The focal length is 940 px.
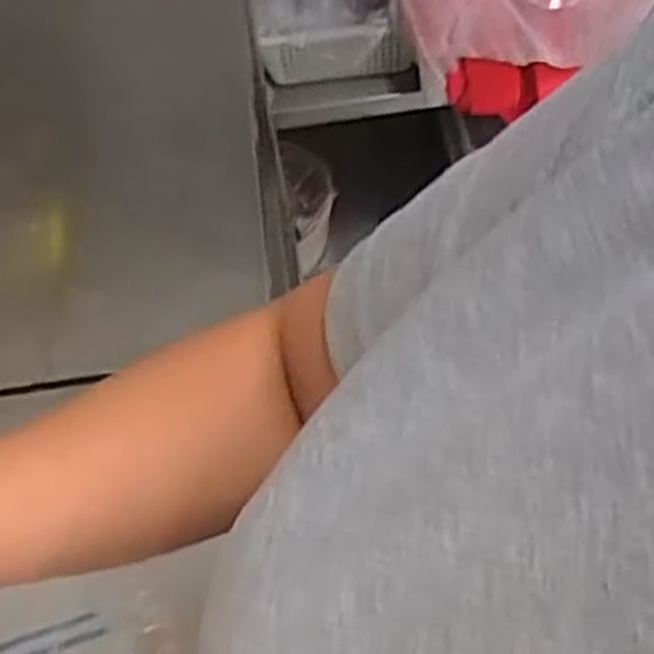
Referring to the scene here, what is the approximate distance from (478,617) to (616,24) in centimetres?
111.9

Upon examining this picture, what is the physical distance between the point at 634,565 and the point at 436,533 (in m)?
0.051

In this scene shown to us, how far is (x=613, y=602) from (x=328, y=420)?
106mm

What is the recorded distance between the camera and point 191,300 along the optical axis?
0.707m

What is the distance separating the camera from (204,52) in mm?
1279

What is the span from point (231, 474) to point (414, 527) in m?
0.161

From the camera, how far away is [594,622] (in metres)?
0.191

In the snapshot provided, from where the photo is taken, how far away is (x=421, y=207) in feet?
1.052

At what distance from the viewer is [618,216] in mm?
223

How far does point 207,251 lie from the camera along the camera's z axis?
0.704 m

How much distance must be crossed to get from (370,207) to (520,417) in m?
1.468

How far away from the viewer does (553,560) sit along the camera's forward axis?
202 millimetres

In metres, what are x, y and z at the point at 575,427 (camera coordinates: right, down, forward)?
(0.056, 0.023, 0.209)

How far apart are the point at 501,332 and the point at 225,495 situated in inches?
6.86

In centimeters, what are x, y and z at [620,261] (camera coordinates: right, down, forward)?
(7.1, -1.5, 22.6)

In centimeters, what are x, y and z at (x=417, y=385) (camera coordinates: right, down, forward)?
(2.5, 1.6, 25.5)

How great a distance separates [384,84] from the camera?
1329 millimetres

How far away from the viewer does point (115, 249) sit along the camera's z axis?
70.7 centimetres
